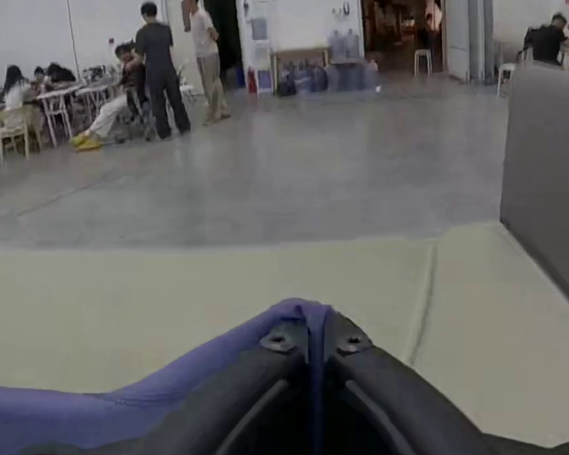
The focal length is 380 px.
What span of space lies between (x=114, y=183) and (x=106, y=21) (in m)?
4.592

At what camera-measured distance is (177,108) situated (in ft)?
13.625

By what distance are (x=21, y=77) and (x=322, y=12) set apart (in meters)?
4.963

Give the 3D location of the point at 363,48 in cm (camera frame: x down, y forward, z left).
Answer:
(-302.5, 584.4, -133.3)

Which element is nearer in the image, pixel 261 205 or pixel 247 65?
pixel 261 205

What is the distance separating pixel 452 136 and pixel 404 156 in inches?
29.56

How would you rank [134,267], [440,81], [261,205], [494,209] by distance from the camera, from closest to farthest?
1. [134,267]
2. [494,209]
3. [261,205]
4. [440,81]

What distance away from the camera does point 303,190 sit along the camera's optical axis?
2.731 m

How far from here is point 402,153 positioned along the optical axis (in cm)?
316.0

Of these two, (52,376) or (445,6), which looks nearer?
(52,376)

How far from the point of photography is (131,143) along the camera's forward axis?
4.352 meters

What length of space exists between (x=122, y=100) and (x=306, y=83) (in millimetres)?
2952

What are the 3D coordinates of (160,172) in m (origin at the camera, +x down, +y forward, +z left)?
(-0.477, 3.364, 1.156)

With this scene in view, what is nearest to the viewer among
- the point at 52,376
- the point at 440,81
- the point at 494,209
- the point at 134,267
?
the point at 52,376

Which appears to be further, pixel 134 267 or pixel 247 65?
pixel 247 65

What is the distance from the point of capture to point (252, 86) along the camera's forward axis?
6.329m

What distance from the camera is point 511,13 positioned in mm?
5453

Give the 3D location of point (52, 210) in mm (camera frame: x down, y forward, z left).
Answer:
(-64, 2797, 1933)

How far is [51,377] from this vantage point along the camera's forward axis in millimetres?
747

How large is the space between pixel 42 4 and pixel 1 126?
3.406m

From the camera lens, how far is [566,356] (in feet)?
1.979

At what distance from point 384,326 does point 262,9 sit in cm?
633.8

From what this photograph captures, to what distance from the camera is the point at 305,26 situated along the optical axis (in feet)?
19.215
